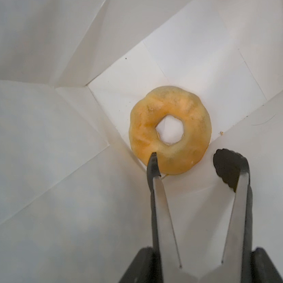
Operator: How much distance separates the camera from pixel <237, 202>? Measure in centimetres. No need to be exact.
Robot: 11 cm
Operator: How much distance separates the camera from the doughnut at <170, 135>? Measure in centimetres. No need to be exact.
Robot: 25 cm
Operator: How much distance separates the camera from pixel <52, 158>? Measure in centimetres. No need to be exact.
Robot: 18 cm
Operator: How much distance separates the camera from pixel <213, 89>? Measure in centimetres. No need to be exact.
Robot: 25 cm
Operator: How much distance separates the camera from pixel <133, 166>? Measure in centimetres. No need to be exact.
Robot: 25 cm
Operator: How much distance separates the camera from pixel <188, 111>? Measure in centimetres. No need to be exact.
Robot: 22 cm
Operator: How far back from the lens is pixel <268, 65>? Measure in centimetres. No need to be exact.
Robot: 23 cm
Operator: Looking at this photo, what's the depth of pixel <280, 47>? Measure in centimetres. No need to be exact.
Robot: 22 cm
